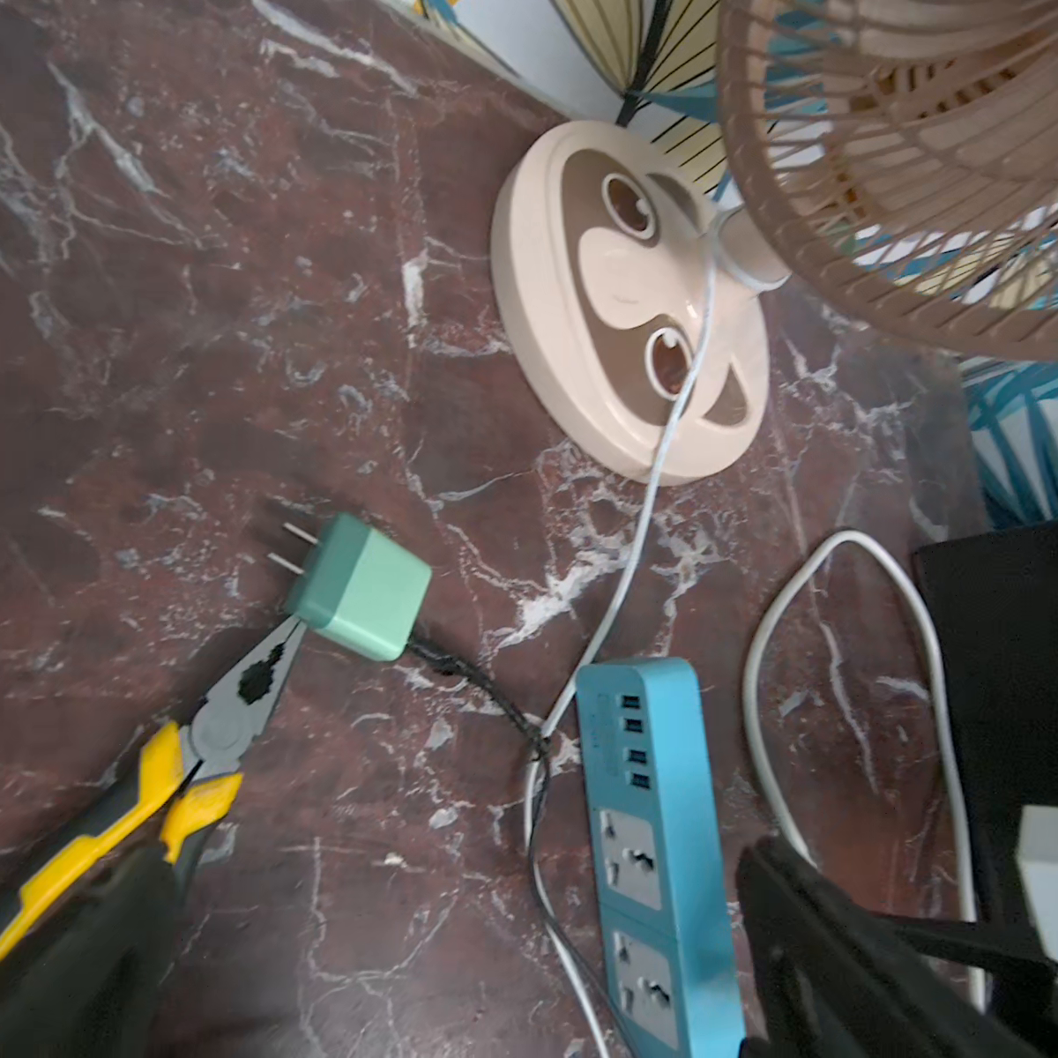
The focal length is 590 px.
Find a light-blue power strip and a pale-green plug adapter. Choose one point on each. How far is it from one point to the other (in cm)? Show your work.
Light-blue power strip: pixel (665, 923), depth ≈ 24.6 cm
Pale-green plug adapter: pixel (360, 589), depth ≈ 22.6 cm
Difference across the image ≈ 18.1 cm
Depth difference = 24.6 - 22.6 = 2.0 cm
Total distance = sqrt(difference across the image^2 + depth difference^2) = sqrt(18.1^2 + 2.0^2) = 18.2 cm
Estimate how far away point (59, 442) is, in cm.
21.1
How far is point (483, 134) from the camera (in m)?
0.347
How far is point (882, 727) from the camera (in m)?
0.431
